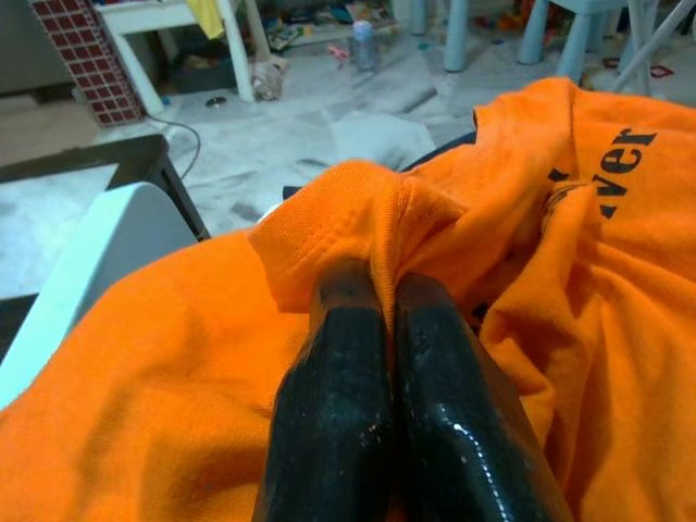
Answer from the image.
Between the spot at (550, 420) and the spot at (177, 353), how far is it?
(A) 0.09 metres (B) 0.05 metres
A
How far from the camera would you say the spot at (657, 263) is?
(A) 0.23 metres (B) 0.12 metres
B
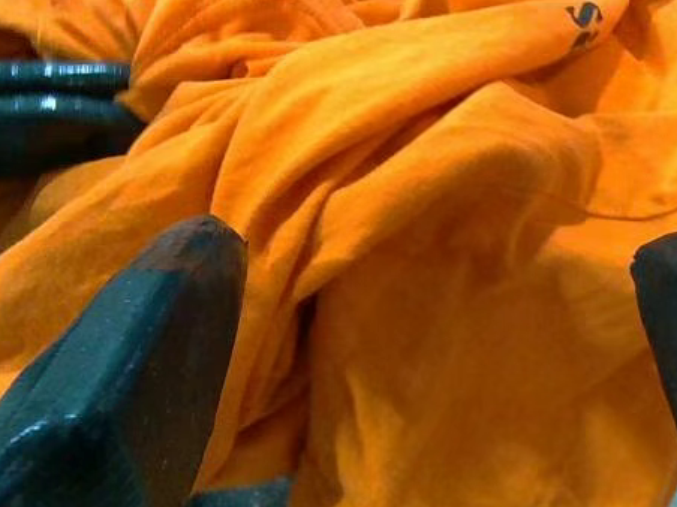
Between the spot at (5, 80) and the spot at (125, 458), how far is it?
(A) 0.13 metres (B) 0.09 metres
A
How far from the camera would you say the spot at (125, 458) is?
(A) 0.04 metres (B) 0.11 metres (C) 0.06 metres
C
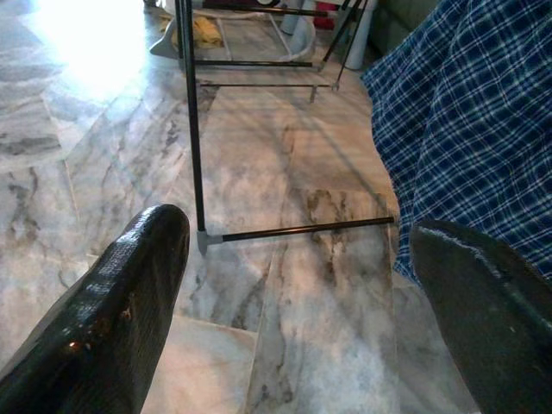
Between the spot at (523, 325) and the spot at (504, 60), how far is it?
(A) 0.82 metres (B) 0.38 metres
B
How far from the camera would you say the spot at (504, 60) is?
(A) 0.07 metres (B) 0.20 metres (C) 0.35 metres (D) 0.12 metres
C
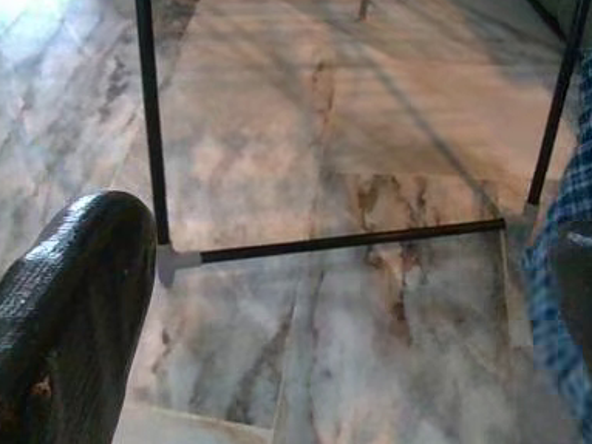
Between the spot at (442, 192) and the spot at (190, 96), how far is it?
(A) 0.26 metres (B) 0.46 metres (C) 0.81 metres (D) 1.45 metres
B
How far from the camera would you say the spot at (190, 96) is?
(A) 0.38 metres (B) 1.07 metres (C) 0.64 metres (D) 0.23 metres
B
